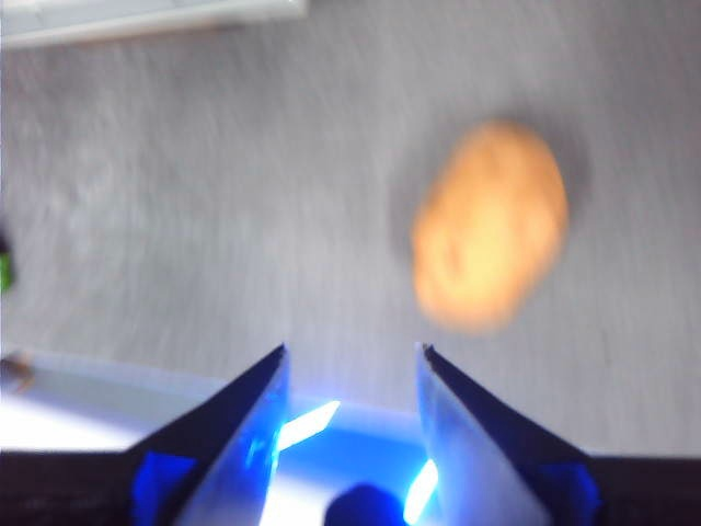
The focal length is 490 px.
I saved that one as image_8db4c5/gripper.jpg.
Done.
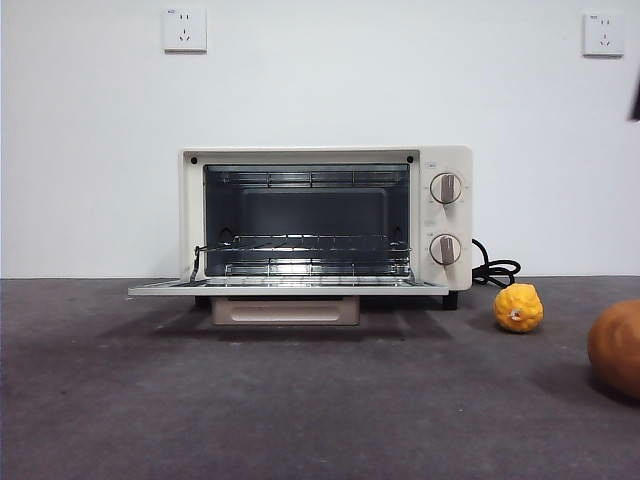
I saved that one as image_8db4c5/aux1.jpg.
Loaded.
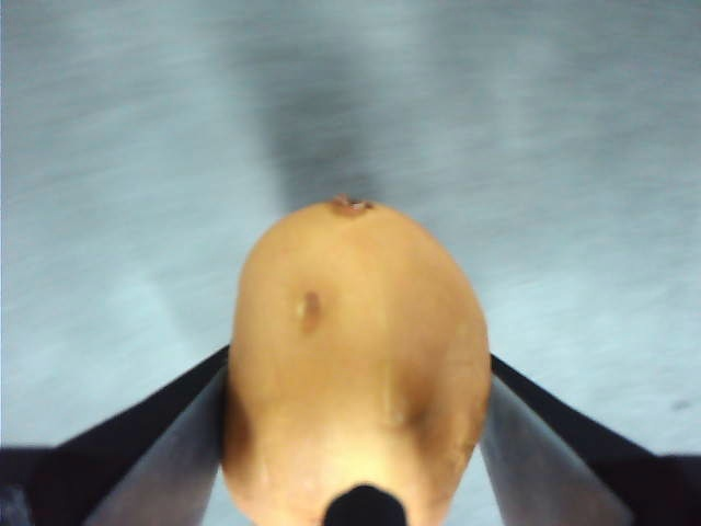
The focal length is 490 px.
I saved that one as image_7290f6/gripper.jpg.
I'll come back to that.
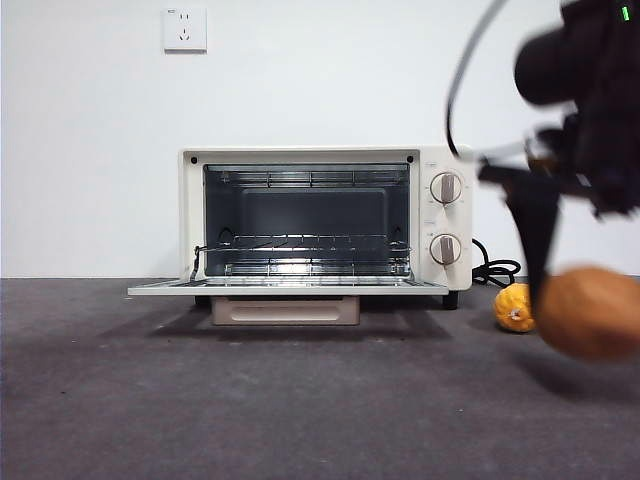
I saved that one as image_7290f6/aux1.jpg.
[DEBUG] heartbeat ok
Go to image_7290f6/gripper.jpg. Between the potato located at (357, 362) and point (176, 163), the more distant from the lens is point (176, 163).
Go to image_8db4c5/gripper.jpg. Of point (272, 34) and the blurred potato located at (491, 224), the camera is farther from point (272, 34).
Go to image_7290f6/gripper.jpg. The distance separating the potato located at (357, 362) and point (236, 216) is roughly 4.2 inches.
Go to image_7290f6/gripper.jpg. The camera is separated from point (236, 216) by 6.8 inches.
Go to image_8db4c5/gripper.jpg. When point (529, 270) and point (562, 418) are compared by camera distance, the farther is point (562, 418).
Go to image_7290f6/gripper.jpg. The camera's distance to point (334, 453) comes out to 3.1 inches.
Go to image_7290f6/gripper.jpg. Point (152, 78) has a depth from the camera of 6.2 inches.
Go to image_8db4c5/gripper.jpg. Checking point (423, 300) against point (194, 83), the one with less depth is point (423, 300).
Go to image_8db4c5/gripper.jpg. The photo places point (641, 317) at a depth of 9.9 inches.
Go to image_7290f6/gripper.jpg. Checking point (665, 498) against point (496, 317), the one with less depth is point (665, 498).
